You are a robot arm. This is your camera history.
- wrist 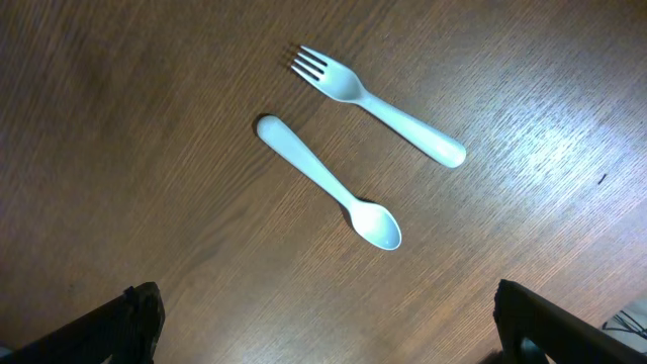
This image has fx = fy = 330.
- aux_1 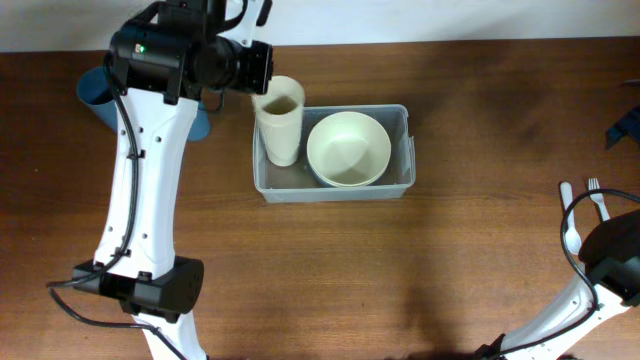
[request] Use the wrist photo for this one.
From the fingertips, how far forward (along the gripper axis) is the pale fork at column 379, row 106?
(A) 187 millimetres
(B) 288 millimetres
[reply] (A) 187 millimetres
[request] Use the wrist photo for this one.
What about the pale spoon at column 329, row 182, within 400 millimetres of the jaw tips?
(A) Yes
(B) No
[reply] (A) Yes
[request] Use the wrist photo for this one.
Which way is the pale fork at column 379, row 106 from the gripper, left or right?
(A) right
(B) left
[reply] (A) right
